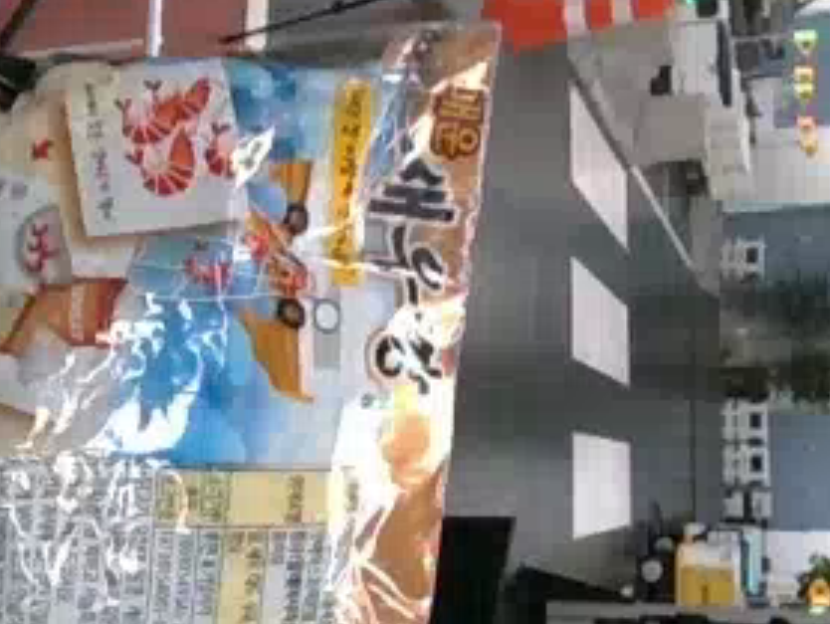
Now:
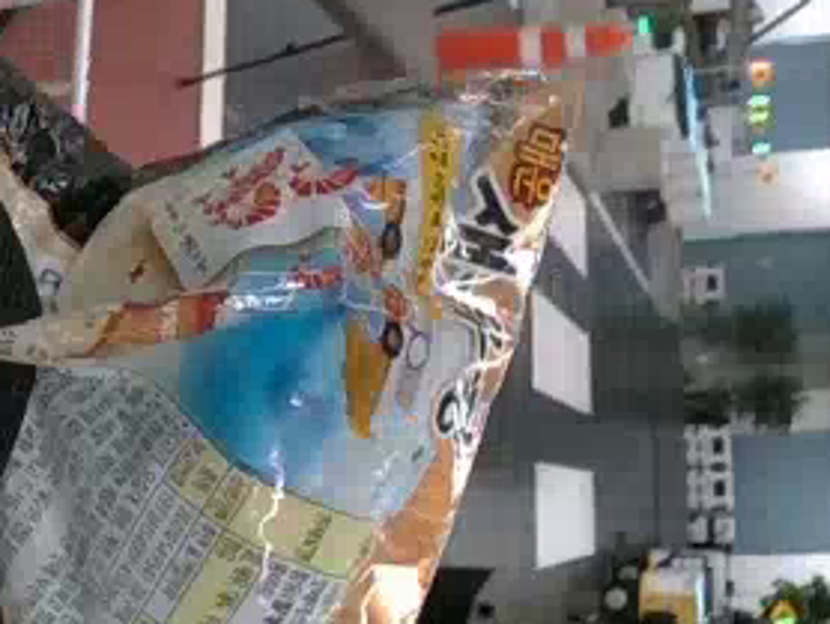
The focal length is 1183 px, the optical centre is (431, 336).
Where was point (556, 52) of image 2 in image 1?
[601, 17]
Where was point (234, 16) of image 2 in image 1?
out of view
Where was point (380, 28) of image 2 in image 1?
out of view
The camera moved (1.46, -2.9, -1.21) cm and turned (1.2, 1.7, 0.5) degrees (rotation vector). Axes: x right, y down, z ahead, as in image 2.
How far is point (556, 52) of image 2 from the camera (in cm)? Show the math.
Match in image 1: (601, 17)
Lens distortion: small
Corrected for the turn = (601, 17) rotated by (-1.2, -1.7, -0.5) degrees = (562, 43)
Shift in y = 43 − 52 = -9 px, too small to triangulate
Depth ≈ 409.5 cm
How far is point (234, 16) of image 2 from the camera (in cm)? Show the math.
Match in image 1: out of view, so can't triangulate
Depth ≈ 272.3 cm
